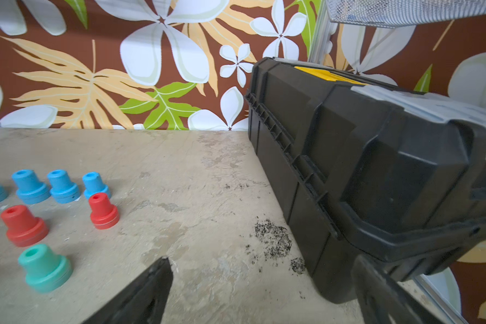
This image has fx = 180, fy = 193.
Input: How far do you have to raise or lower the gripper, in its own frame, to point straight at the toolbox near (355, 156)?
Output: up: 3.2 cm
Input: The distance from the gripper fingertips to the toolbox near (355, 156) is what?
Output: 9.3 cm
